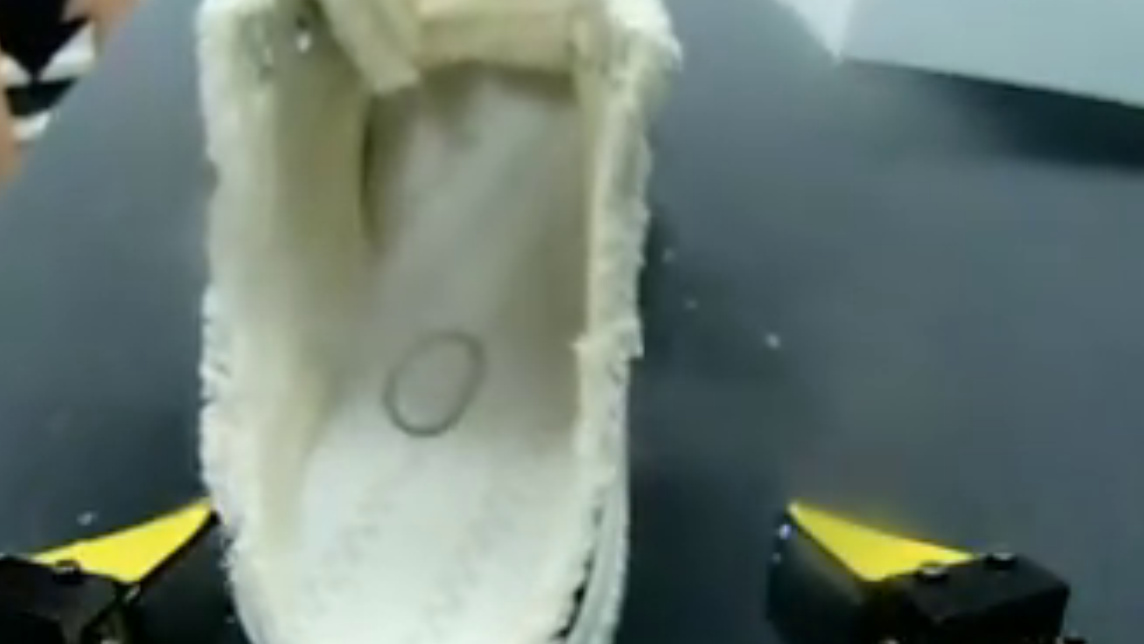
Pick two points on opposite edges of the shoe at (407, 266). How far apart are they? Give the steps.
Real size ≈ 7.9 cm
Opposite edges: (211, 266), (641, 266)
Apparent size = 641 - 211 = 430 px
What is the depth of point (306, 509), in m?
0.147
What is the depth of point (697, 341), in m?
0.209
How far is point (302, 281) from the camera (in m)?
0.161
